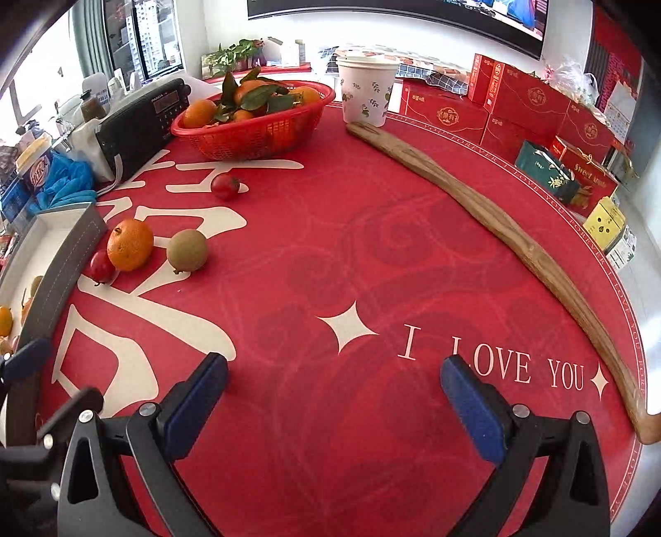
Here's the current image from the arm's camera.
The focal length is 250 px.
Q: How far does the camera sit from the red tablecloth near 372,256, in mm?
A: Around 148 millimeters.
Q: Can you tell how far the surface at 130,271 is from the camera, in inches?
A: Around 5.6 inches.
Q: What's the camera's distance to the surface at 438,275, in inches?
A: Around 5.6 inches.
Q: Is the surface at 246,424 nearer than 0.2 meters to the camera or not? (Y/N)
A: Y.
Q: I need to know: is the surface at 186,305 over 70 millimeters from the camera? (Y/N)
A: Y.
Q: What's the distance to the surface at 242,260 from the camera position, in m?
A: Around 0.147 meters.
